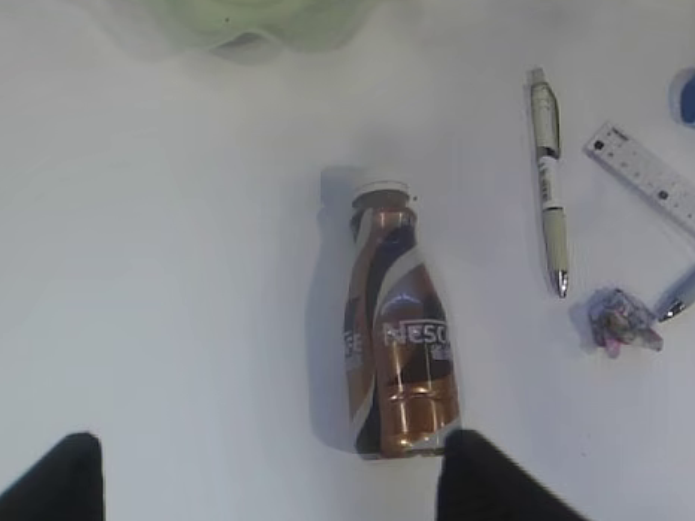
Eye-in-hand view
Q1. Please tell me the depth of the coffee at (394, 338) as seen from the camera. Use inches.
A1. 15.1 inches

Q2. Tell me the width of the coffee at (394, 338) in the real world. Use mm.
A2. 55 millimeters

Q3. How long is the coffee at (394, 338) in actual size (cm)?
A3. 15.3 centimeters

